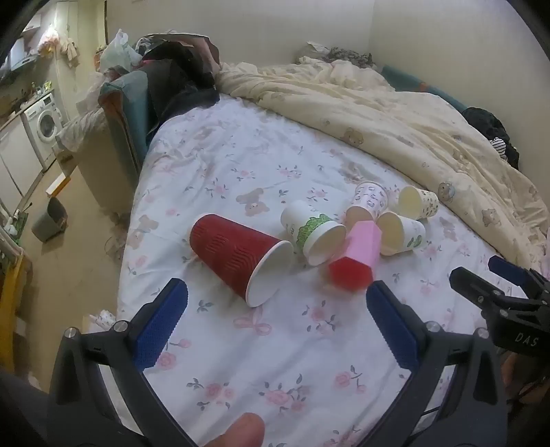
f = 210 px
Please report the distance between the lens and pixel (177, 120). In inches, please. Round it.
Around 21 in.

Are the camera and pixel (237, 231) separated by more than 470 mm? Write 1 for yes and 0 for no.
0

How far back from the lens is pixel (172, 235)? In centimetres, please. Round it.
It's 29 cm away.

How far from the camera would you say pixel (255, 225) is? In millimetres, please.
It's 343 mm away.

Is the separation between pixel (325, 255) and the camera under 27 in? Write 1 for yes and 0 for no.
1

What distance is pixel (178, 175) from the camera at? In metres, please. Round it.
The camera is 0.39 m from pixel (178, 175).

